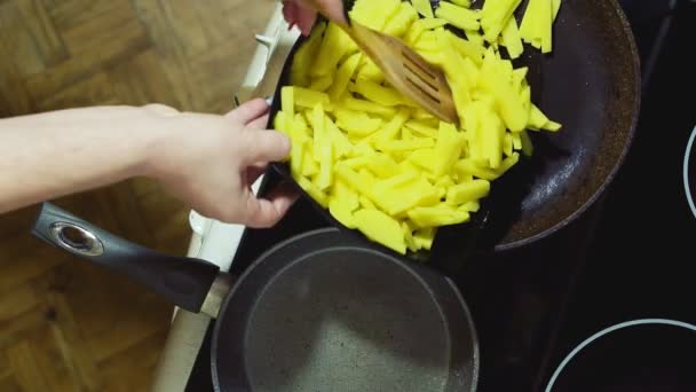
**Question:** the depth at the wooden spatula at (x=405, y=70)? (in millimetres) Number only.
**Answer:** 980

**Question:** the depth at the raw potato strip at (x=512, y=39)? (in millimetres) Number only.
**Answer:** 1069

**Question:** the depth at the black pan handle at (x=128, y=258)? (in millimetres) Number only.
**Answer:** 934

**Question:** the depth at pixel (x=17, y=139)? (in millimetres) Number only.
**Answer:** 843

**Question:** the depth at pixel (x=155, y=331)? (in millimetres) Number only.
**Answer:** 1374

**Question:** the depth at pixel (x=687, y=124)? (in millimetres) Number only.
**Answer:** 1044

